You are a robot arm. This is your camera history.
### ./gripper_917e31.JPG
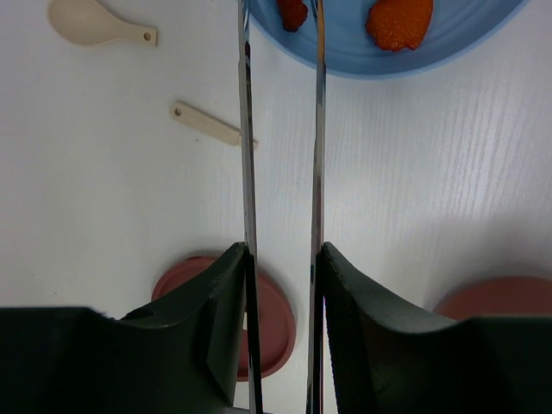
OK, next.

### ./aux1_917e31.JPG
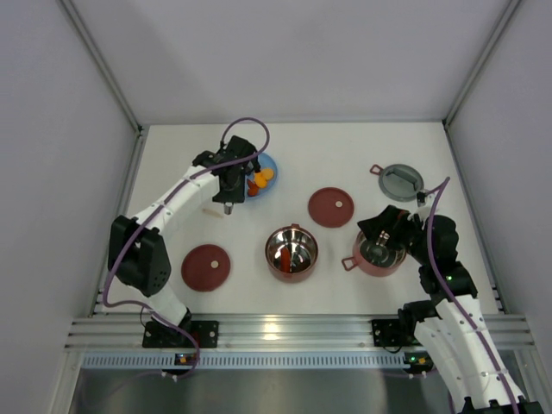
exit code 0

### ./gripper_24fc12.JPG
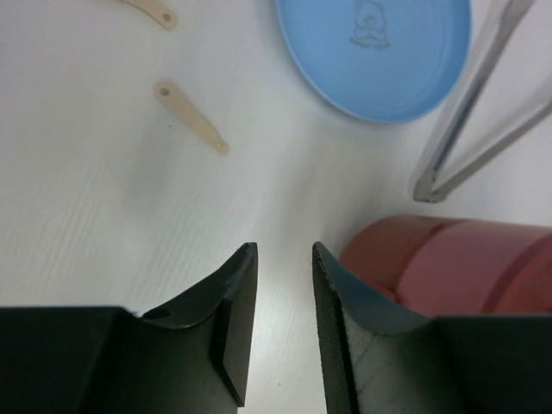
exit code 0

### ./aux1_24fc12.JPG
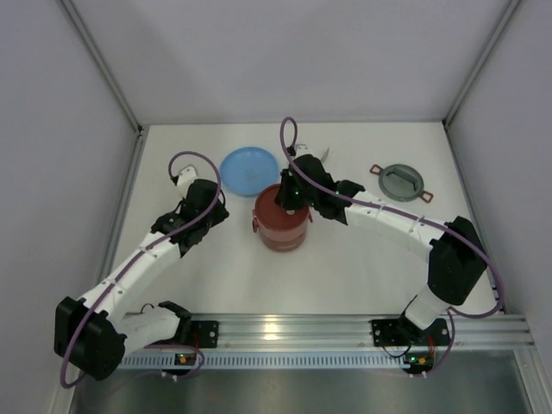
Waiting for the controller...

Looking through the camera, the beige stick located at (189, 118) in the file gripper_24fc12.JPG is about 26.6 cm away.
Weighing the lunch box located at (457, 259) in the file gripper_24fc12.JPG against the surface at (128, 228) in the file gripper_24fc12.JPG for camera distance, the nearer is the lunch box located at (457, 259) in the file gripper_24fc12.JPG.
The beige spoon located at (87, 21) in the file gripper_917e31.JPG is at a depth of 23.9 cm.
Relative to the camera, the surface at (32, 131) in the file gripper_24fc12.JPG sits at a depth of 23.4 cm.
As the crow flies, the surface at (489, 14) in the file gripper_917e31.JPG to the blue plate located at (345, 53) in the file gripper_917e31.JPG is 8.4 cm.
